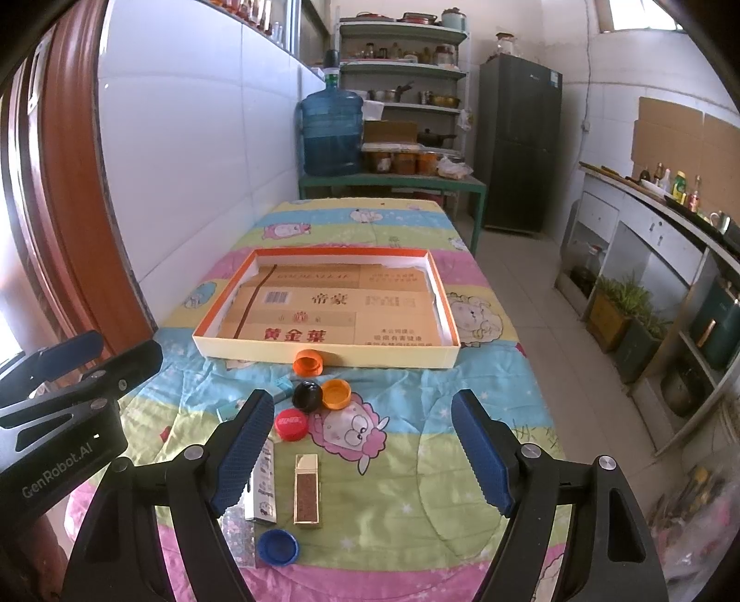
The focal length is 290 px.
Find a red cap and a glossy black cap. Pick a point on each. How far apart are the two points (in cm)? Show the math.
Red cap: pixel (291, 425), depth ≈ 23.0 cm
Glossy black cap: pixel (307, 395), depth ≈ 25.2 cm
Offset across the image ≈ 2.5 cm
Depth offset = 25.2 − 23.0 = 2.2 cm
Distance = √(offset across the image² + depth offset²) = √(2.5² + 2.2²) = 3.3 cm
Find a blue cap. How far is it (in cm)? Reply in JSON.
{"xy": [277, 546], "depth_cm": 15.3}
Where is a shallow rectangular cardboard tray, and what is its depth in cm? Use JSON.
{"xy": [323, 354], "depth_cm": 28.8}
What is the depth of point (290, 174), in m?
0.957
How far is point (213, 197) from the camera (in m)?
0.477
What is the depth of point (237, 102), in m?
0.476
